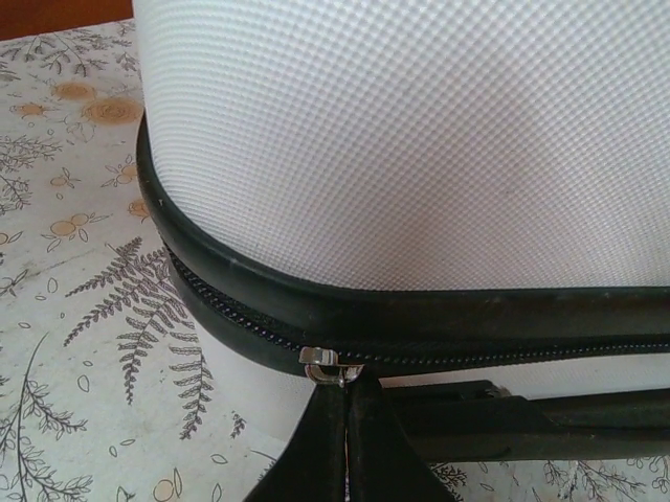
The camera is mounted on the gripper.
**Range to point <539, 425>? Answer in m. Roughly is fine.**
about 0.11 metres

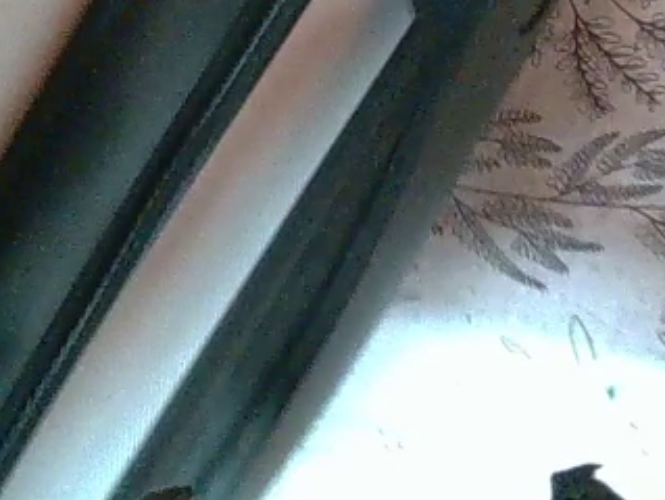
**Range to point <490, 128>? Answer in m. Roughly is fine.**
about 0.17 metres

